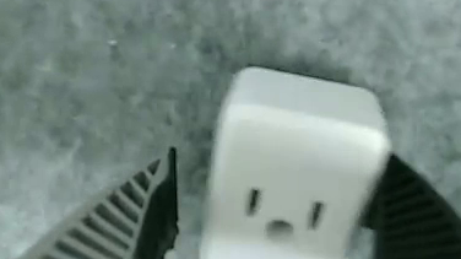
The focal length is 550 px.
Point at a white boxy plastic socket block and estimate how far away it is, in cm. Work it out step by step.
Pixel: (302, 149)
Edges: (208, 191), (358, 221)
Size in the image = √((358 − 208)² + (221 − 191)²) = 153 px
True size ≈ 2.9 cm
Distance from the camera = focal length × true size / size in the image = 550 × 2.9 / 153 = 10.4 cm
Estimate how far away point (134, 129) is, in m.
0.125
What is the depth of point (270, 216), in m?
0.103
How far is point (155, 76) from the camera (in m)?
0.120
